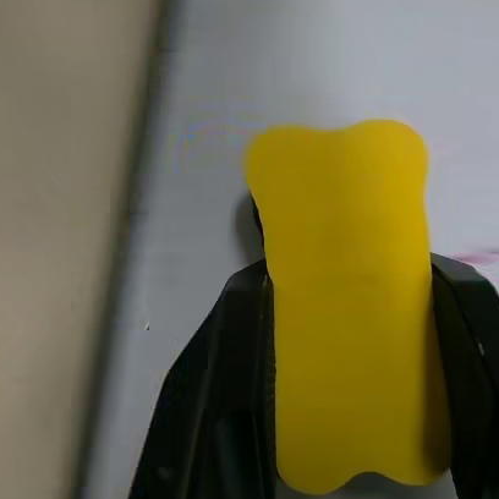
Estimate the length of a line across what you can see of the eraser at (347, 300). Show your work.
Actual size ≈ 6.1 cm
Endpoints: (333, 128), (361, 472)
Apparent size = √((361 − 333)² + (472 − 128)²) = 345 px
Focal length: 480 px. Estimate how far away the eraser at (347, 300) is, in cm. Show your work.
Distance = focal length × actual size / apparent size = 480 × 6.1 / 345 = 8.5 cm
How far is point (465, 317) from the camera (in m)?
0.073
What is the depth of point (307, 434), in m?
0.078
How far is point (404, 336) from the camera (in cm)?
8.1
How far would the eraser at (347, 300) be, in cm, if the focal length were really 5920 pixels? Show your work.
Distance = focal length × actual size / apparent size = 5920 × 6.1 / 345 = 104.7 cm
